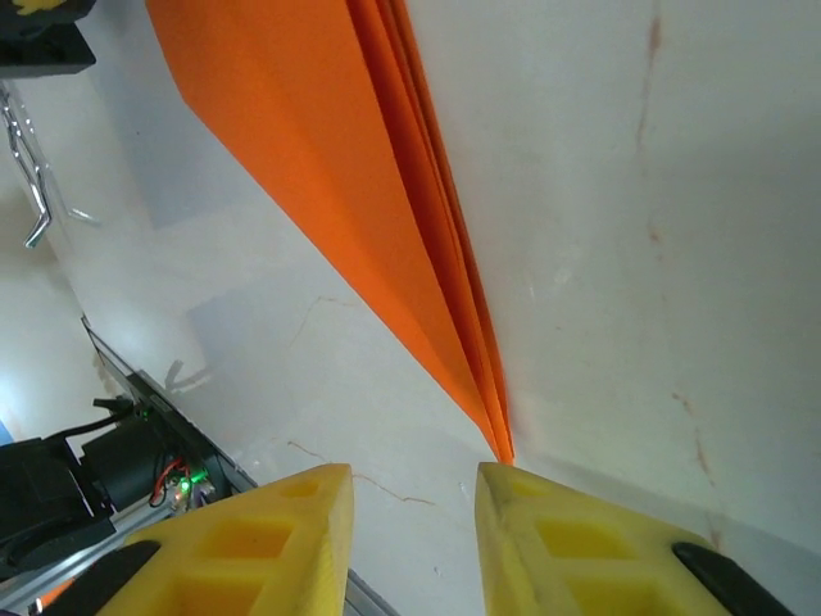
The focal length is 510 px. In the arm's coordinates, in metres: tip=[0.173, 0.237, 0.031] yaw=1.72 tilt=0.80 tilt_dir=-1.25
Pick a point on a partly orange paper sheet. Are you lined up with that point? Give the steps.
Partly orange paper sheet: at (309, 89)
Spot straight below the gripper: (483, 431)
Error right in the image ≈ -0.048 m
Error up in the image ≈ 0.061 m
Image right, in the arm's axes = (cos(yaw), sin(yaw)) = (cos(1.72), sin(1.72)) = (-0.149, 0.989)
Image up, in the arm's axes = (-sin(yaw), cos(yaw)) = (-0.989, -0.149)
Move = error right × image right + error up × image up = -0.048 × (-0.149, 0.989) + 0.061 × (-0.989, -0.149) = (-0.053, -0.057) m
New position = tip + move = (0.173, 0.237) + (-0.053, -0.057) = (0.120, 0.180) m
Distance to move = √((-0.053)² + (-0.057)²) = 0.078 m
Lined up (within 0.02 m)? 0.078 ≥ 0.02, so no
